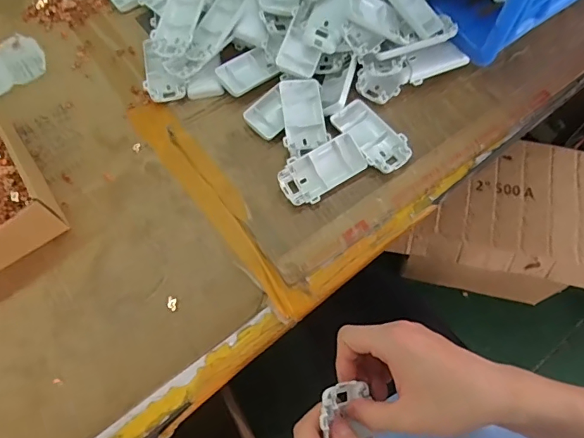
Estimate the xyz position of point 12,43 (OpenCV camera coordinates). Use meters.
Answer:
(-0.357, -0.224, 0.606)

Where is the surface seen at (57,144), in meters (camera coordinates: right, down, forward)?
(-0.270, -0.086, 0.546)

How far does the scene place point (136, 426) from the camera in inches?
17.08

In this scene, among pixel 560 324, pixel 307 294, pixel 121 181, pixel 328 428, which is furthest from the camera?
pixel 560 324

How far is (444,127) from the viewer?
54.0 cm

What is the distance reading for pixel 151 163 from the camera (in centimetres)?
53.0

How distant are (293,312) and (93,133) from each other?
1.025ft

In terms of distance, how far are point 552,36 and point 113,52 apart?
0.530m

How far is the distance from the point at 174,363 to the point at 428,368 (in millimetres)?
240

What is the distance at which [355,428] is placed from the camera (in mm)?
375

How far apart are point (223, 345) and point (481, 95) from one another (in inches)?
15.78

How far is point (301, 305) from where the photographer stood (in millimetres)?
469

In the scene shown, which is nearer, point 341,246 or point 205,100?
point 341,246

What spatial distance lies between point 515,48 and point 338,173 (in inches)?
10.39

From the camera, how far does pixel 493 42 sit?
496mm

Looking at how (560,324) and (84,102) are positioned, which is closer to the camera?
(84,102)

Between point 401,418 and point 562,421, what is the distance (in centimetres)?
10.9

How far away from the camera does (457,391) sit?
13.08 inches

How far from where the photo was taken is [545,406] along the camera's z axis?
0.328 meters

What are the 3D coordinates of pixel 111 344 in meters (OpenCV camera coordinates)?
(-0.176, 0.122, 0.461)

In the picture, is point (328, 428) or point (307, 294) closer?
point (328, 428)

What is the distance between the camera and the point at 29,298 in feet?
1.587

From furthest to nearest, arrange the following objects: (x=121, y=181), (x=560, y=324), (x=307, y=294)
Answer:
(x=560, y=324)
(x=121, y=181)
(x=307, y=294)
